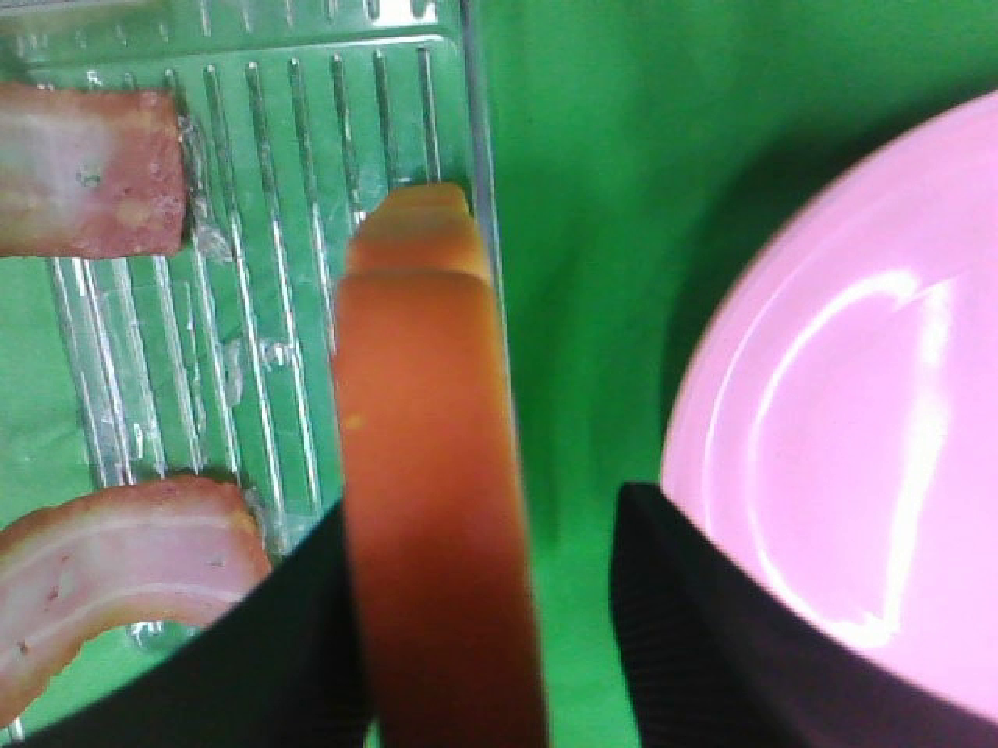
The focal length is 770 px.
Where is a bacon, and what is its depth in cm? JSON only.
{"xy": [91, 167], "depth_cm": 20.3}
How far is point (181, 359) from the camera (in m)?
0.217
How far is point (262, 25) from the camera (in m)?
0.193
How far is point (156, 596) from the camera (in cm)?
22.9
